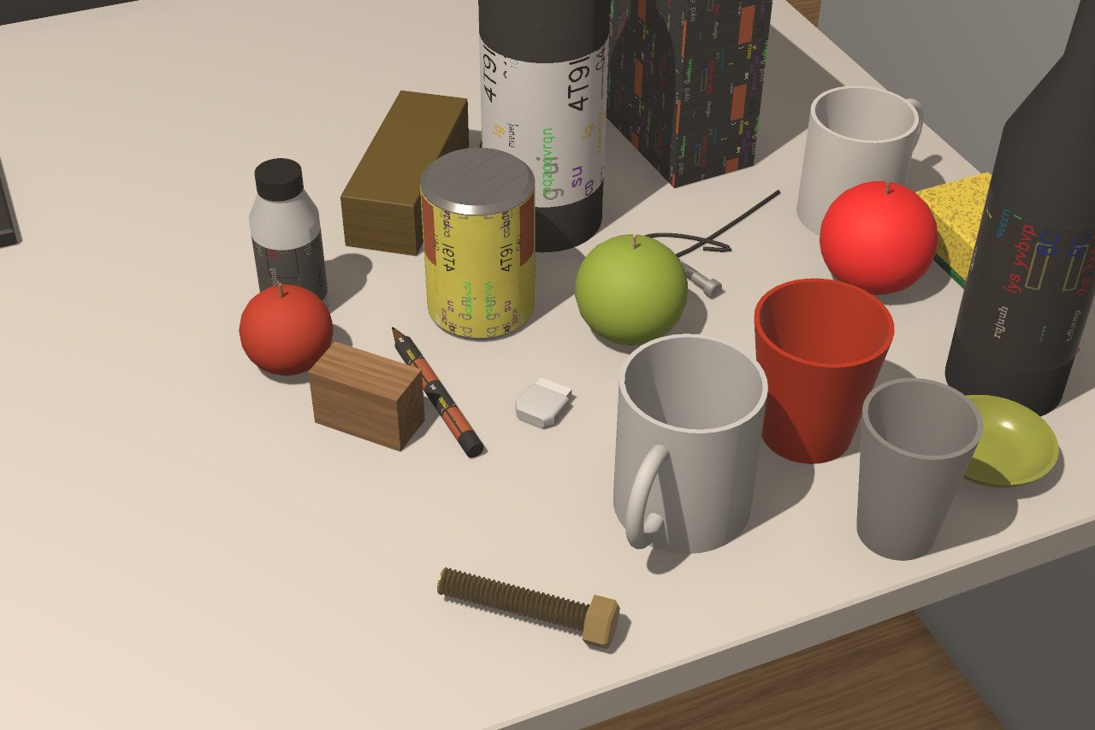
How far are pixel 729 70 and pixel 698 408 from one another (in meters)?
0.315

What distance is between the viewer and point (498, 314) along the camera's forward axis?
0.998m

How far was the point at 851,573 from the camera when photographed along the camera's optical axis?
2.827 feet

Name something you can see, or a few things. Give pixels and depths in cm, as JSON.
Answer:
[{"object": "cup", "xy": [811, 391], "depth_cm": 87.7}, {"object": "bottle", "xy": [287, 230], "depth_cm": 96.9}]

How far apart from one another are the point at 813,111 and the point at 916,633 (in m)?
0.972

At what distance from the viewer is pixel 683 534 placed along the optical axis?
2.827 ft

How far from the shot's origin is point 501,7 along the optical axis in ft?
3.180

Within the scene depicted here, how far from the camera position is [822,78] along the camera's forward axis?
127.3 centimetres

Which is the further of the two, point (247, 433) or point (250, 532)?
point (247, 433)

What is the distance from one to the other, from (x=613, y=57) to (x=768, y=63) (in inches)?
7.04

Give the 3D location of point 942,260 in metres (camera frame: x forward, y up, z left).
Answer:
(1.074, 0.075, -0.282)

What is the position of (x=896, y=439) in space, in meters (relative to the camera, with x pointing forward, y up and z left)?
(0.871, -0.043, -0.202)

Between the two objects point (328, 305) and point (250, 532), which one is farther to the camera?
point (328, 305)

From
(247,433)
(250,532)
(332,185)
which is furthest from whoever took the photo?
(332,185)

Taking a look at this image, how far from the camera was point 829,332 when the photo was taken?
36.85 inches

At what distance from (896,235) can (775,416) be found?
0.177 meters

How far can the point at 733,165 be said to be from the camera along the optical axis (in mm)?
1162

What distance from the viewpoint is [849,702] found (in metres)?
1.776
